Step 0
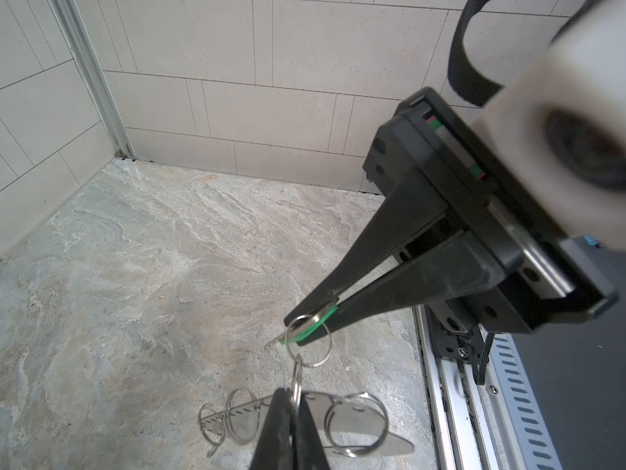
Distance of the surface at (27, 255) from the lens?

414 mm.

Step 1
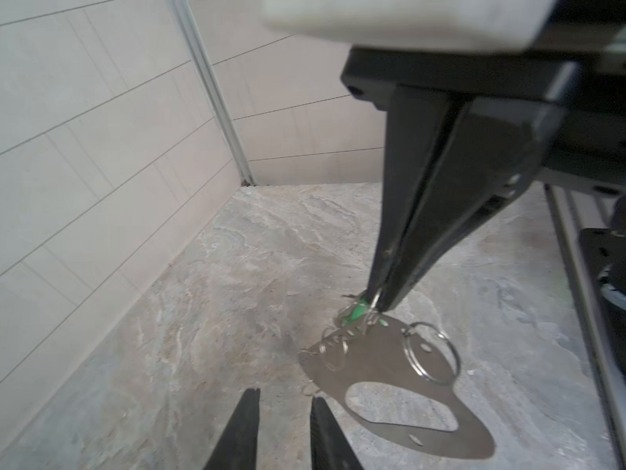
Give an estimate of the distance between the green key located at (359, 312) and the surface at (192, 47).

Looks like 789 mm.

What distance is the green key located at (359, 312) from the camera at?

Its depth is about 120 mm.

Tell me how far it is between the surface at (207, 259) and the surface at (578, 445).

About 602 mm, straight-line.

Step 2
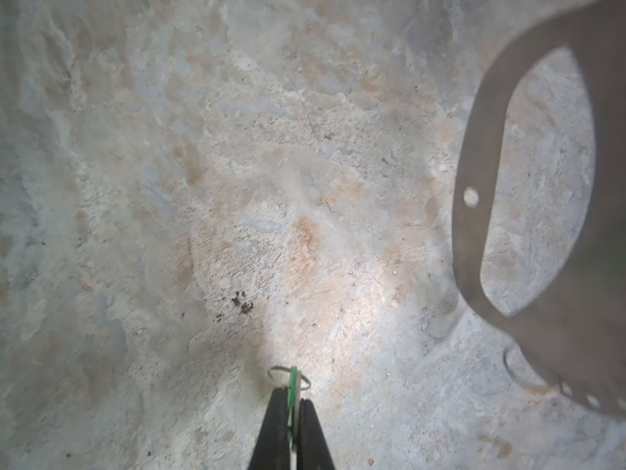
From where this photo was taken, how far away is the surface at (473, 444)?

Approximately 167 mm.

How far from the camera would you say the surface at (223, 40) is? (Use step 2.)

121 mm.

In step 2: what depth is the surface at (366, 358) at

That's 144 mm.

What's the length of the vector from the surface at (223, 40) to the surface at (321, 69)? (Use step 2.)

About 48 mm.

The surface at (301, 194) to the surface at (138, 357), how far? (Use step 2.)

They're about 104 mm apart.

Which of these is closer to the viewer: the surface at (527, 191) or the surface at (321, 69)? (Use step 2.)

That's the surface at (321, 69).

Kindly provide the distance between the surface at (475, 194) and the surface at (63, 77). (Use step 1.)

Somewhere around 655 mm.

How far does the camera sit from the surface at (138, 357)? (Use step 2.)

It's about 108 mm away.

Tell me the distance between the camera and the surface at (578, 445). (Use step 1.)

It's about 258 mm away.

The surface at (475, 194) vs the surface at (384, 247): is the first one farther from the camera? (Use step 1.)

no

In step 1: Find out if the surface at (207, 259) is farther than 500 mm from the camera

yes

